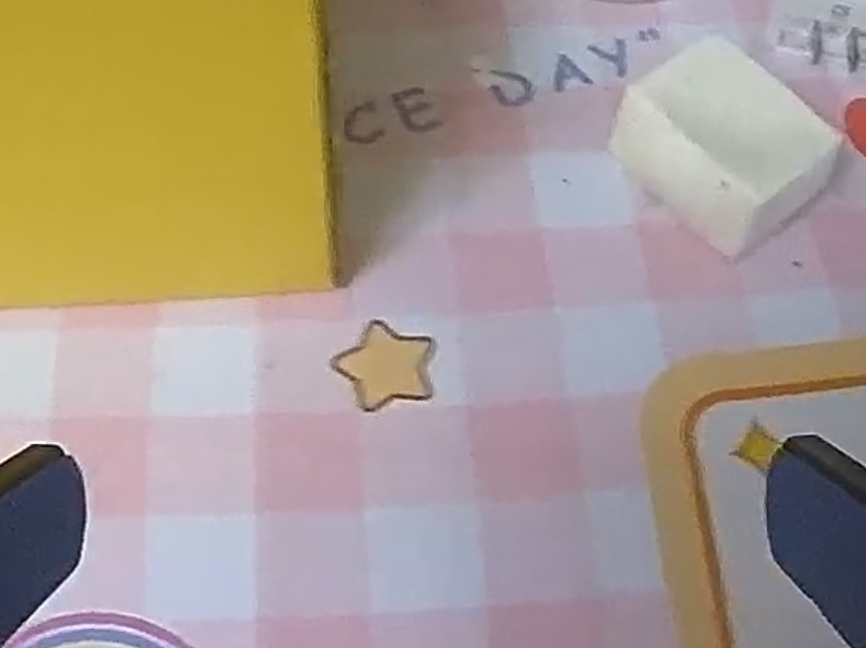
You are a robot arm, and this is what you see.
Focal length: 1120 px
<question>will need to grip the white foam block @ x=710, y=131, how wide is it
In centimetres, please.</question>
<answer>5.7 centimetres.</answer>
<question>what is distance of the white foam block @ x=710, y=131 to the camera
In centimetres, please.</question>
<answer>29.4 centimetres.</answer>
